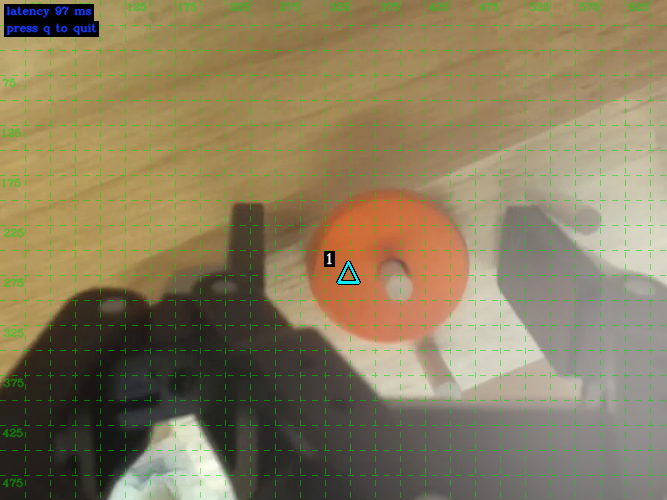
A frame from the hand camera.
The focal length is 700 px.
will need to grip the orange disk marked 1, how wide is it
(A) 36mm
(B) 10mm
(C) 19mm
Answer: (A) 36mm
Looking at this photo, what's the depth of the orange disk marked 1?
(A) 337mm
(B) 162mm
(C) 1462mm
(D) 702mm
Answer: (B) 162mm
